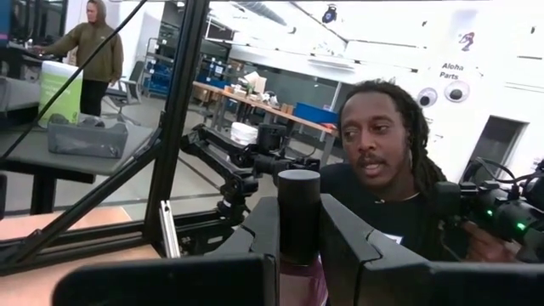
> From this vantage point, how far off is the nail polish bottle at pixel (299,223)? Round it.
The depth is 0.1 metres.
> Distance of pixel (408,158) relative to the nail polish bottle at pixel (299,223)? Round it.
Roughly 0.6 metres in a straight line.
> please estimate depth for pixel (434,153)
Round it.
Approximately 2.2 metres.
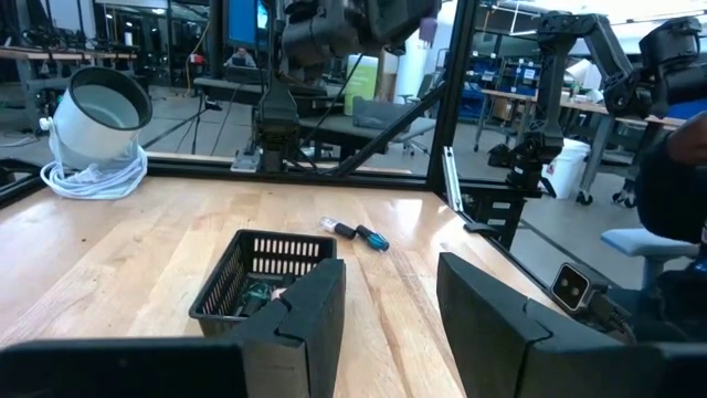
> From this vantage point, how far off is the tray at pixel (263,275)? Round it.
The depth is 0.4 metres.
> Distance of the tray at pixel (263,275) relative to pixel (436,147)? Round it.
Roughly 0.5 metres in a straight line.
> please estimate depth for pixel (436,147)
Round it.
Approximately 0.8 metres.
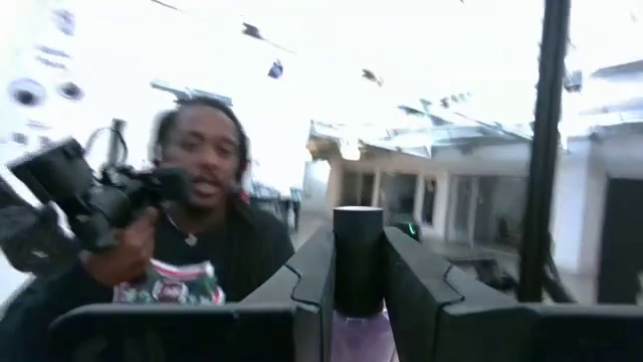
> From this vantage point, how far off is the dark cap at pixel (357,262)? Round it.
The depth is 0.1 metres.
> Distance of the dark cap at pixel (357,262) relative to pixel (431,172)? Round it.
Roughly 4.8 metres in a straight line.
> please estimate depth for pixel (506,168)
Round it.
Approximately 4.4 metres.
